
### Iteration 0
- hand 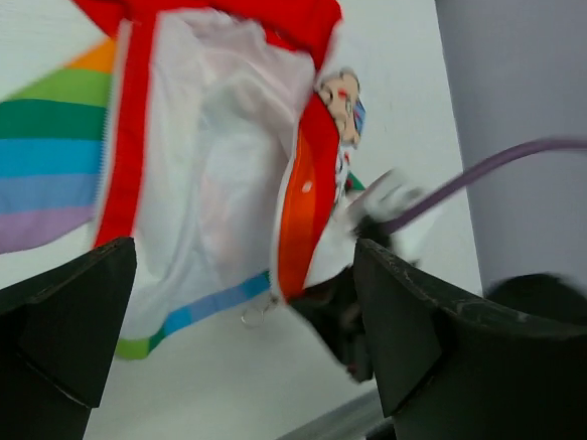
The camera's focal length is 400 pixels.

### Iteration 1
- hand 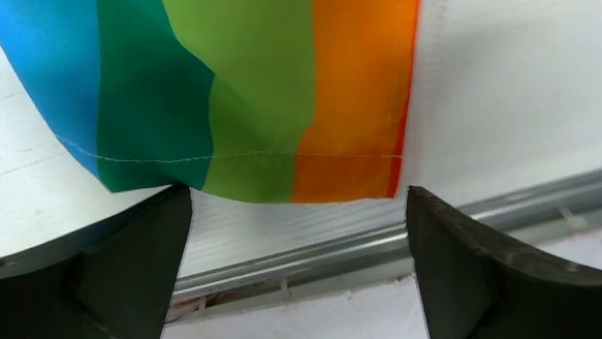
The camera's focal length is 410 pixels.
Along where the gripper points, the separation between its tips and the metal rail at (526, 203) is 21 millimetres.
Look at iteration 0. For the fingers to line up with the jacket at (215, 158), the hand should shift 45 millimetres to the left.

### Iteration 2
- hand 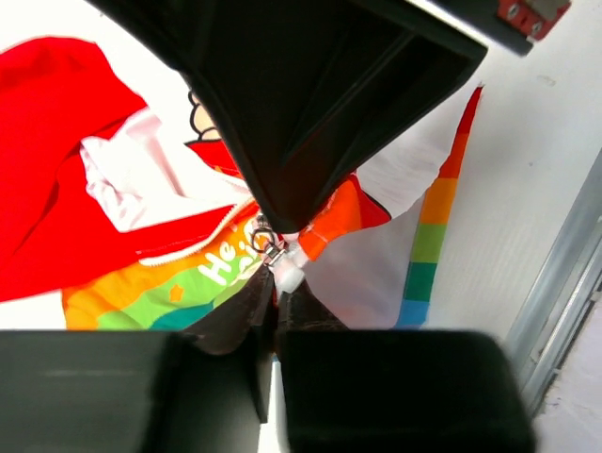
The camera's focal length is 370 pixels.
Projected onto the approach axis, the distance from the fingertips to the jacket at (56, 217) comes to 158 millimetres.
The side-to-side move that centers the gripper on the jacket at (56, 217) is 233 millimetres to the left.
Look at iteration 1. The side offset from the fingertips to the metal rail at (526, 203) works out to 108 millimetres to the right.
